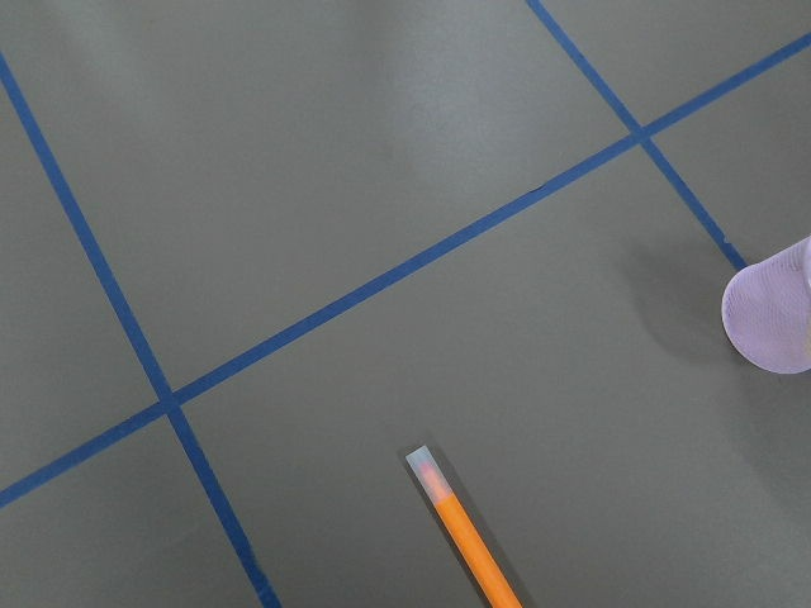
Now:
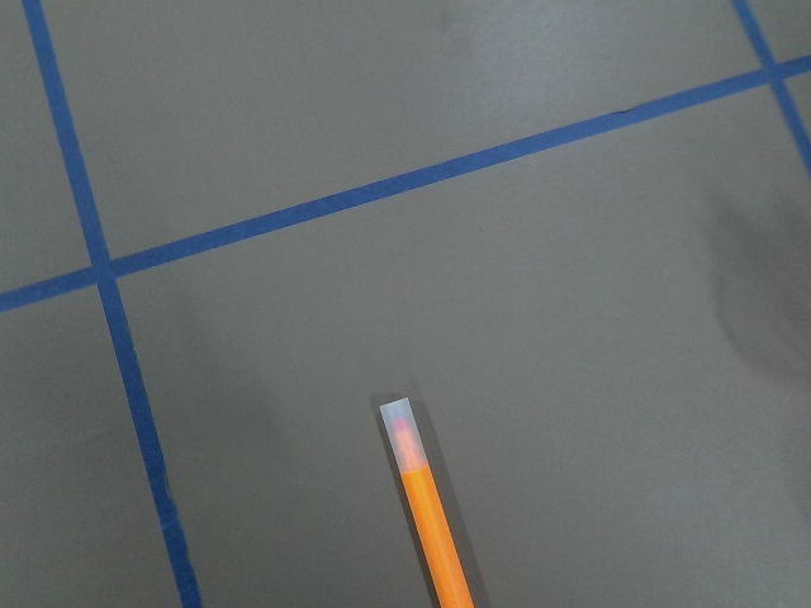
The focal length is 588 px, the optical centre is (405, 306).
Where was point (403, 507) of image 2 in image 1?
[443, 532]
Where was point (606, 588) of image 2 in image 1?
[615, 558]
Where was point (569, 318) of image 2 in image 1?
[534, 354]
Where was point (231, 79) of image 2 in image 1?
[235, 232]
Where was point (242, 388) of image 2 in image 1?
[296, 468]
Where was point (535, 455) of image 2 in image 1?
[534, 467]
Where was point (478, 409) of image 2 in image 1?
[482, 441]
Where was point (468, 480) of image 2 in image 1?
[488, 499]
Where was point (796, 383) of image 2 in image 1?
[718, 363]
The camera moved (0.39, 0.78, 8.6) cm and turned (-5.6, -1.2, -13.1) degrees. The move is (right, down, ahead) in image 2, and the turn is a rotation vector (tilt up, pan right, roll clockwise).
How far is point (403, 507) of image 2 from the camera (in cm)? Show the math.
Same point in image 1: (443, 532)
Lens distortion: small
Without the rotation = (443, 532) rotated by (5.6, 1.2, 13.1) degrees = (410, 473)
Shift in y = 473 - 507 = -34 px
Pixels from centre = 473 - 306 = 167 px
Depth = (focal length · move down - pixels from centre · move ahead) / shift = (588 · 0.78 - 167 · 8.6) / (-34) = (458.64 - 1436.2) / (-34) = -977.56 / (-34) = 28.8 cm
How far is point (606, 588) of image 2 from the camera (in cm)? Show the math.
Same point in image 1: (615, 558)
Lens distortion: small
Without the rotation = (615, 558) rotated by (5.6, 1.2, 13.1) degrees = (566, 535)
Shift in y = 535 - 588 = -53 px
Pixels from centre = 535 - 306 = 229 px
Depth = (focal length · move down - pixels from centre · move ahead) / shift = (588 · 0.78 - 229 · 8.6) / (-53) = (458.64 - 1969.4) / (-53) = -1510.76 / (-53) = 28.5 cm
